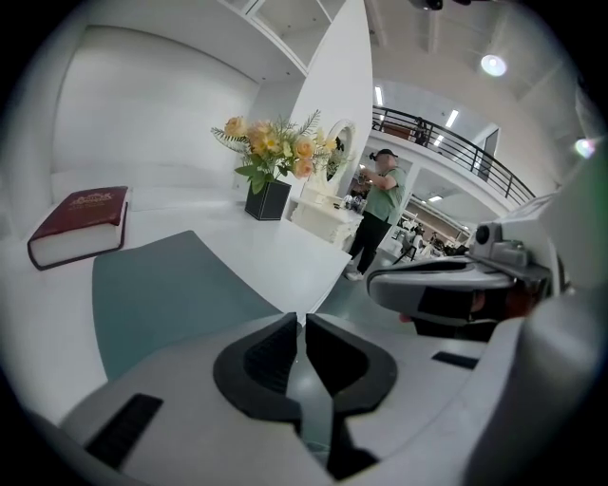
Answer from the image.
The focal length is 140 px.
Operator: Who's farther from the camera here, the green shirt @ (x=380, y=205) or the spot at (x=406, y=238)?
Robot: The spot at (x=406, y=238)
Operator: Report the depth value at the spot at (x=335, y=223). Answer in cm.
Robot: 94.5 centimeters
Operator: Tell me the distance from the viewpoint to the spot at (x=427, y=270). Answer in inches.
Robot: 3.8 inches
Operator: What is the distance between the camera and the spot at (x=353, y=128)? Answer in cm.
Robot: 117.3 centimeters
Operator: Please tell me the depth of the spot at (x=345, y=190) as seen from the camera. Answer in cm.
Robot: 199.6 centimeters
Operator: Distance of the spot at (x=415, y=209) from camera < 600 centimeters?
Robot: Yes
